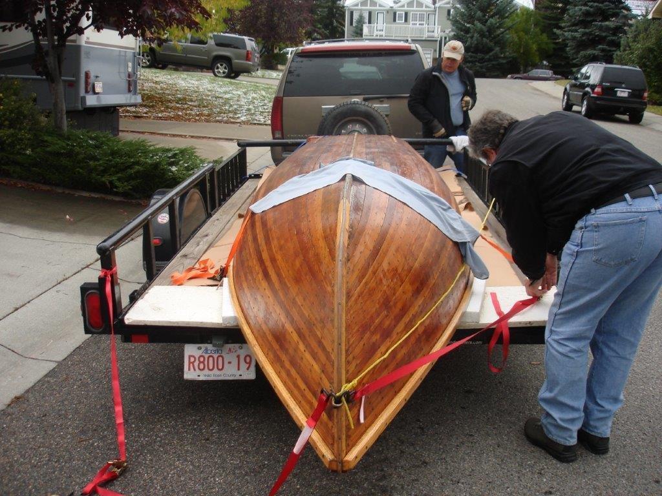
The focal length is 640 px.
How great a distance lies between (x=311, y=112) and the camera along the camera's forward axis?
735 cm

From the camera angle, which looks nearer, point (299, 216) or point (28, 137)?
point (299, 216)

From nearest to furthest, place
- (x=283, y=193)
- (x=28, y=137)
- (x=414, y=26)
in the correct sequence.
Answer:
1. (x=283, y=193)
2. (x=28, y=137)
3. (x=414, y=26)

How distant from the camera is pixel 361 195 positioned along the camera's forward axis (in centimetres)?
334

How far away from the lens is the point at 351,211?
10.4 ft

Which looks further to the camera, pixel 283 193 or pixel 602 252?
pixel 283 193

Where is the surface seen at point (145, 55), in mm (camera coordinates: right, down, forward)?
(-8398, -8690, 28703)

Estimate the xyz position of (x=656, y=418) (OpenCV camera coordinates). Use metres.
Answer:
(1.85, 0.97, 3.61)

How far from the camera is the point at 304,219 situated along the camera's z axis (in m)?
3.31

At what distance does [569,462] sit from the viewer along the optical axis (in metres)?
3.19

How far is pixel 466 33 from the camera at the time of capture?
46.9m

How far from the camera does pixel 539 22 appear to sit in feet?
192

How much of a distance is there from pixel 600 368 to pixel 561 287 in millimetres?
507

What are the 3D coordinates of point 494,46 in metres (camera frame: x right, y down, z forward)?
(12.25, -15.11, 47.50)

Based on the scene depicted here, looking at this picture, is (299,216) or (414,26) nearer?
(299,216)

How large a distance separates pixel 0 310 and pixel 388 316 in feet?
11.5

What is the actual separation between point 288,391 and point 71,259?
3976mm

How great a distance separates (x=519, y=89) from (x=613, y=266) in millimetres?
33926

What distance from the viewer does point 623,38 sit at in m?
33.9

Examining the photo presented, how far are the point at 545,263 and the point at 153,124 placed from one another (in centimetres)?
1251

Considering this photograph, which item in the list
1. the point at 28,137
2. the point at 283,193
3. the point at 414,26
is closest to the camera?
the point at 283,193

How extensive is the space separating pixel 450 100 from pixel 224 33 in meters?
24.7

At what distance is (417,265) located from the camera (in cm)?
318
